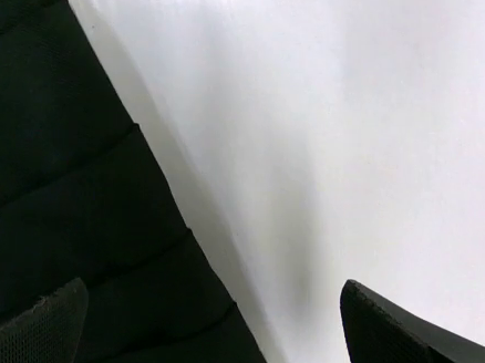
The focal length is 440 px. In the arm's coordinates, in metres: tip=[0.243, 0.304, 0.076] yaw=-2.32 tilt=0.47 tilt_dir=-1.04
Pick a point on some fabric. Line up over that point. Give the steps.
Fabric: at (16, 183)
Going straight down, the gripper lands at: (198, 219)
Gap right in the picture ≈ -0.071 m
Gap up in the picture ≈ 0.027 m
Picture right, in the arm's axes = (cos(yaw), sin(yaw)) = (cos(-2.32), sin(-2.32)) = (-0.681, -0.732)
Picture up, in the arm's axes = (-sin(yaw), cos(yaw)) = (0.732, -0.681)
Move = gap right × picture right + gap up × picture up = -0.071 × (-0.681, -0.732) + 0.027 × (0.732, -0.681) = (0.068, 0.034) m
Goal = tip + move = (0.243, 0.304) + (0.068, 0.034) = (0.311, 0.338) m
Distance to move = √(0.068² + 0.034²) = 0.076 m
Lined up already (within 0.02 m)? 0.076 ≥ 0.02, so no
